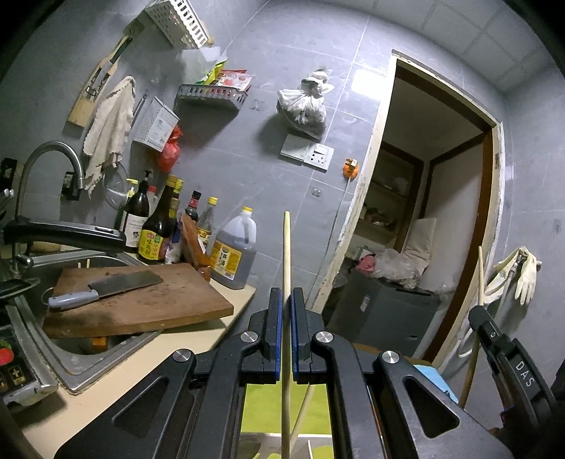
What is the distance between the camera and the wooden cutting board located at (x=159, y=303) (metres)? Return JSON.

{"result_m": 0.342}

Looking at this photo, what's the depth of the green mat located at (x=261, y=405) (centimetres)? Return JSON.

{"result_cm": 23.4}

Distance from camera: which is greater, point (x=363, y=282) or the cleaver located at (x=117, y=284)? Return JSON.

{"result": "point (x=363, y=282)"}

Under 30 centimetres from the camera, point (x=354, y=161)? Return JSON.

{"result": false}

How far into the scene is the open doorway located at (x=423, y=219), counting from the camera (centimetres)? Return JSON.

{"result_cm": 152.9}

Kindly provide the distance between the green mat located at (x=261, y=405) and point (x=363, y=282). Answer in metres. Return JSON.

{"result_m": 1.175}

